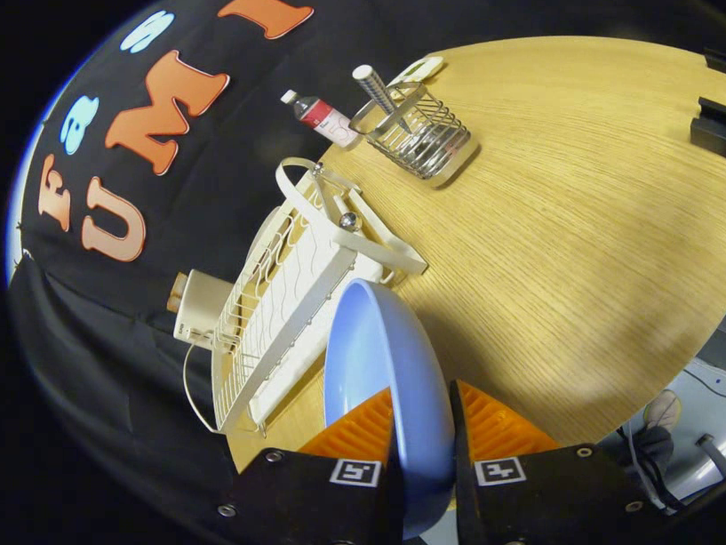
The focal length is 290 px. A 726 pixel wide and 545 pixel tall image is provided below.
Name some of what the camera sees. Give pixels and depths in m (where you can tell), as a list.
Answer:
- plate (386, 380)
- white wire dish rack (284, 308)
- wooden bench (586, 228): 0.140 m
- spoon (379, 95)
- wire basket (418, 135)

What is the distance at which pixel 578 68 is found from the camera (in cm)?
17.4

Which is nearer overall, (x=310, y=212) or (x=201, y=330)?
(x=310, y=212)

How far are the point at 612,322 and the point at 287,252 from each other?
503 mm

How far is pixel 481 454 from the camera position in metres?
0.071

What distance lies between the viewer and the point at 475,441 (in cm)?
7.9

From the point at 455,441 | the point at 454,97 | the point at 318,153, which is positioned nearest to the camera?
the point at 455,441

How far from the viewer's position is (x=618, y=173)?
0.128 meters

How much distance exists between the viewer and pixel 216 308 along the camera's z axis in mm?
607

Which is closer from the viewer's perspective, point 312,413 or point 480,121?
point 480,121

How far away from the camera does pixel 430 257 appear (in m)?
0.248

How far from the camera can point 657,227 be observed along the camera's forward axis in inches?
3.88

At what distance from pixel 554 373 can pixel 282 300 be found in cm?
40.2

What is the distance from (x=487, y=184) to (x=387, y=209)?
137 millimetres

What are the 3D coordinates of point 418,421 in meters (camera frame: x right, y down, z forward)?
(0.017, 0.060, 0.088)

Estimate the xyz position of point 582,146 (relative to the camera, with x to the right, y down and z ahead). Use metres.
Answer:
(0.165, -0.116, 0.158)

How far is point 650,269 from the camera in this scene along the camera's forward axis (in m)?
0.098

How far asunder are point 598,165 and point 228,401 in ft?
1.799
